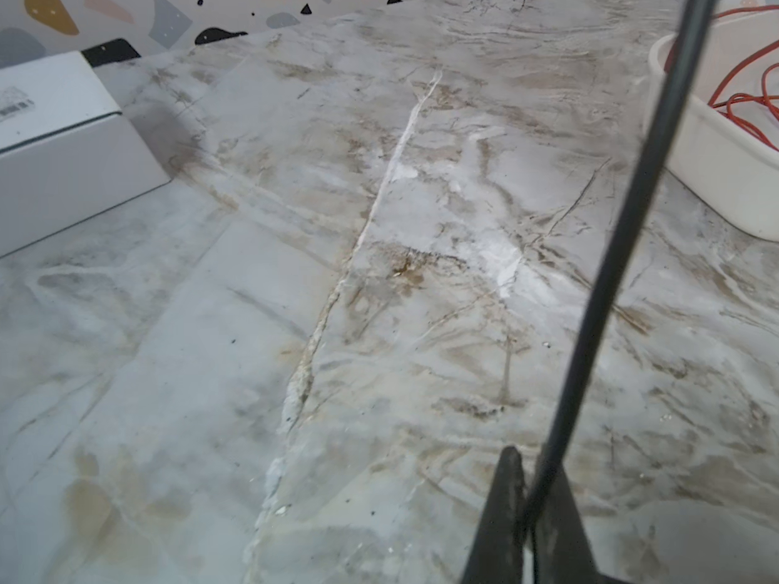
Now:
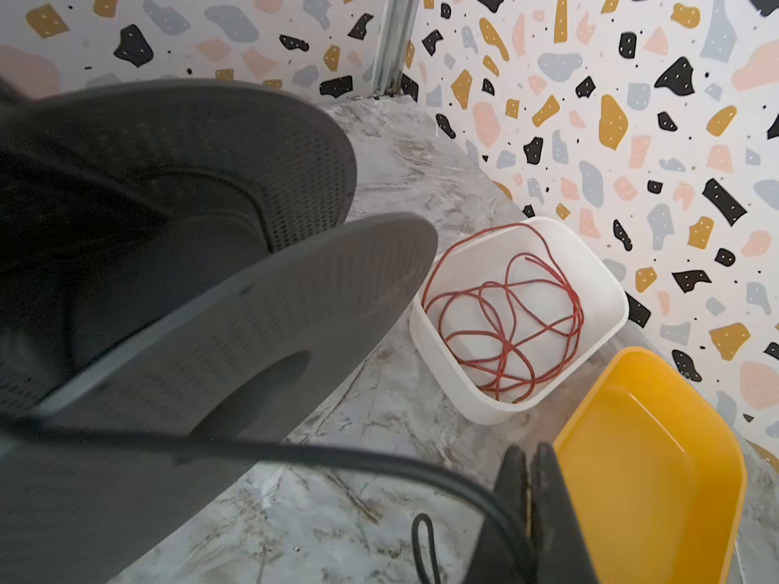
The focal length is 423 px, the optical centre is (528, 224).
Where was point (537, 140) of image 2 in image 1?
out of view
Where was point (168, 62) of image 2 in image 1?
out of view
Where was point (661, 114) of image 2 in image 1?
out of view
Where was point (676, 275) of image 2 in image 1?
out of view
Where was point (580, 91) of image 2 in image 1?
out of view
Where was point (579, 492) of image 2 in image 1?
out of view
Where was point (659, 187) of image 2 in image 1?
out of view
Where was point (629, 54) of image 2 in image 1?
out of view
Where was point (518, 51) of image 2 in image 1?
out of view
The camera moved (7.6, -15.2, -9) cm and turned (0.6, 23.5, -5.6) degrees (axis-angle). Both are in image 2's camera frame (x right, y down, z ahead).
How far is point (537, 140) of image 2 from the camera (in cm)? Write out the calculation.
In image 1: out of view, so can't triangulate
Estimated depth ≈ 60.1 cm
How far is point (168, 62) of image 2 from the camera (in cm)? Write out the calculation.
In image 1: out of view, so can't triangulate
Estimated depth ≈ 48.3 cm
